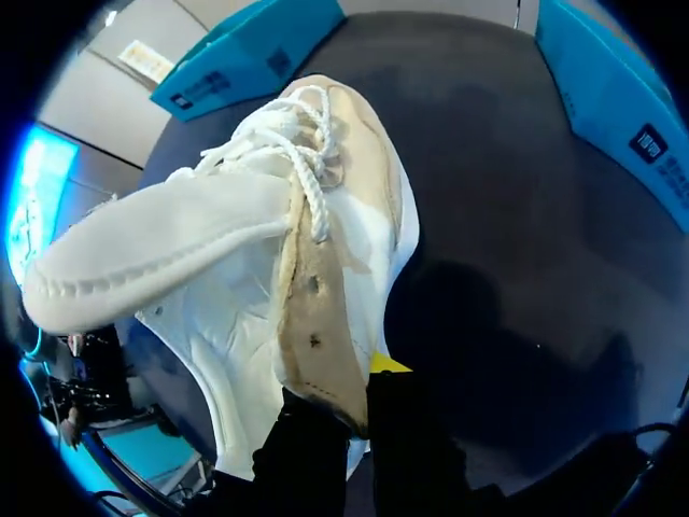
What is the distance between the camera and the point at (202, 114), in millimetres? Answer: 326 mm.
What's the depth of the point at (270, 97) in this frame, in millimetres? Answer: 265 mm.
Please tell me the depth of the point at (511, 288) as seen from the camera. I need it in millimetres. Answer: 155 mm.
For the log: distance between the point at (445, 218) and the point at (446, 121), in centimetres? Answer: 11.1 cm.
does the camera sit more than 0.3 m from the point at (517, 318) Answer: No.
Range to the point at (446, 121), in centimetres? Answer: 18.7 cm.
